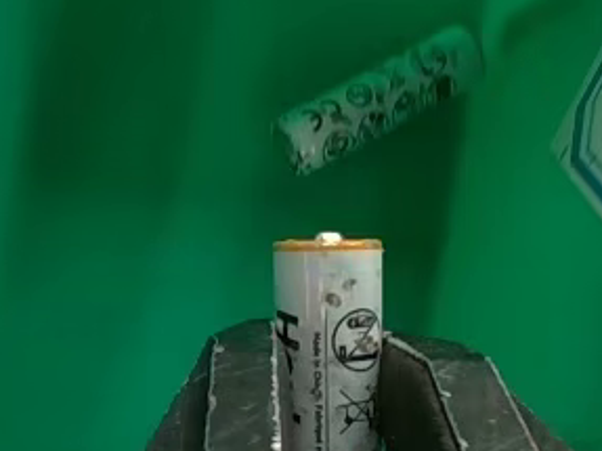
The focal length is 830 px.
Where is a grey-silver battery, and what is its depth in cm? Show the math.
Position in the image: (368, 105)
Edge pixels: (367, 72), (396, 126)
Apparent size = sqrt((396 - 367)**2 + (126 - 72)**2) = 61 px
True size ~ 1.5 cm
Distance = focal length * true size / apparent size = 830 * 1.5 / 61 = 20.4 cm
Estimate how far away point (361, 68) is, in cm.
20.6
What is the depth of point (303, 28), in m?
0.20
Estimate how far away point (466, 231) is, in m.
0.21
